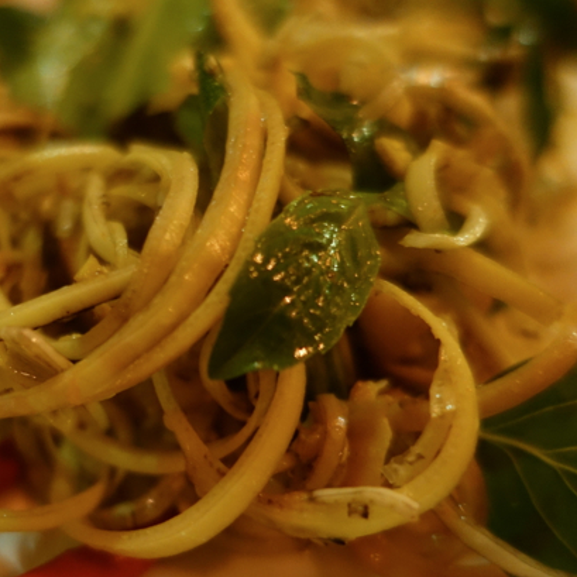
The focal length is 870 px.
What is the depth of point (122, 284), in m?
0.113
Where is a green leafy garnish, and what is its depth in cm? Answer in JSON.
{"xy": [298, 285], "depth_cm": 9.9}
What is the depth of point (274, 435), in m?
0.111
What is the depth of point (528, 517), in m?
0.117
